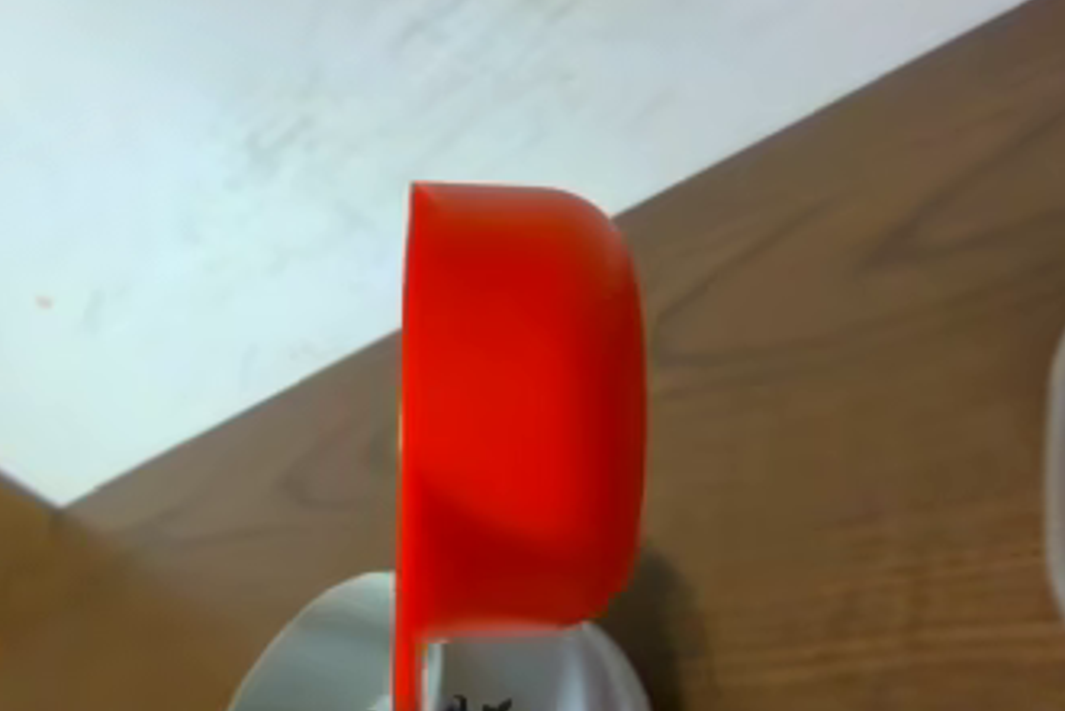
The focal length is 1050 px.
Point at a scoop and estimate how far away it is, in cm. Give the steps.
Position in the image: (519, 477)
Endpoints: (401, 470), (643, 476)
Apparent span = sqrt((643 - 401)**2 + (476 - 470)**2) = 242 px
Actual span ~ 2.3 cm
Depth = focal length * actual span / apparent span = 1050 * 2.3 / 242 = 10.0 cm
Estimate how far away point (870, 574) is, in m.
0.307
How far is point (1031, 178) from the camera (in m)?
0.344
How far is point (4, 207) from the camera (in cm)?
70.0
